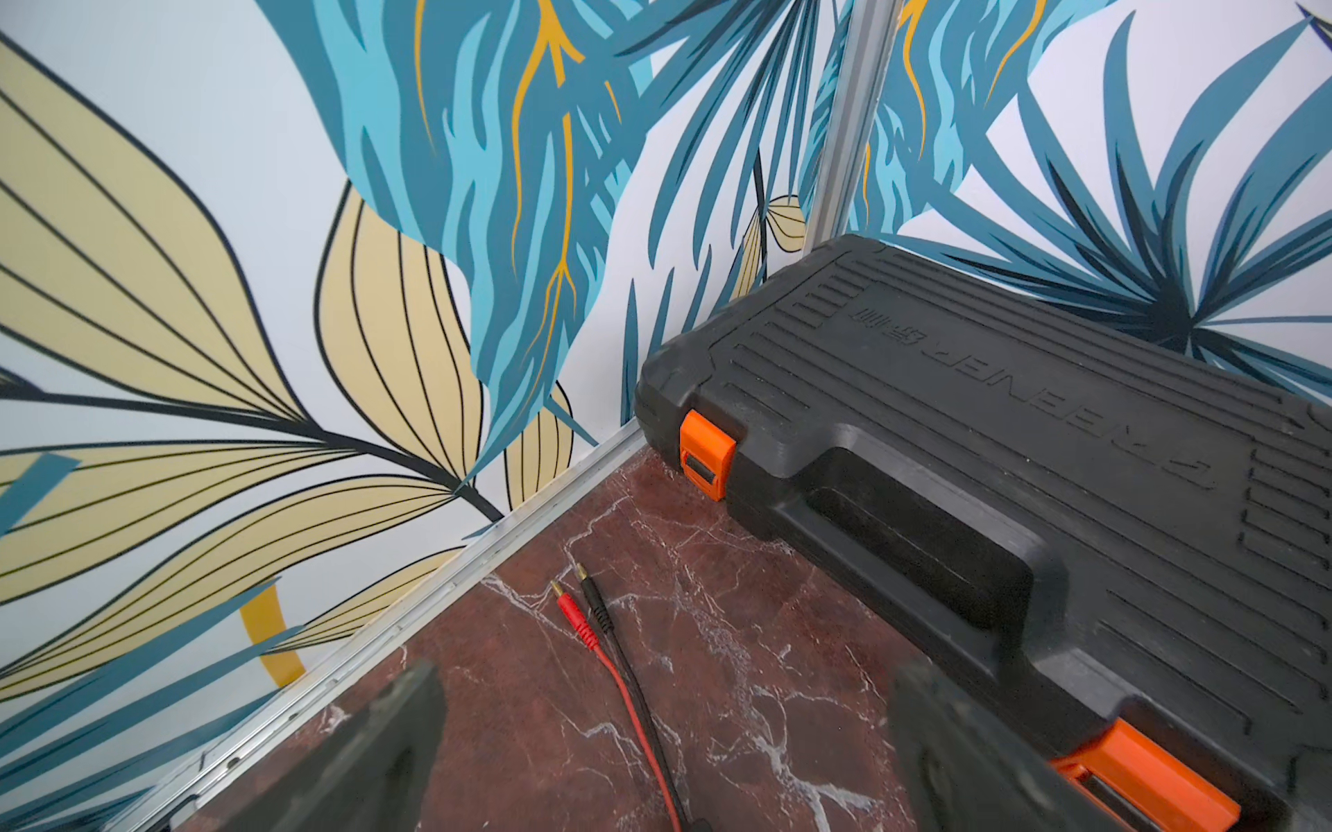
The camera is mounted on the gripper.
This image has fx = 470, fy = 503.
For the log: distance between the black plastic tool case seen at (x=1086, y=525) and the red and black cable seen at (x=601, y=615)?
Approx. 9.6 inches

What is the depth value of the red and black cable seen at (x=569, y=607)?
Approx. 10.5 inches

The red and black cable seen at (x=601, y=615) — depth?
Approx. 10.3 inches

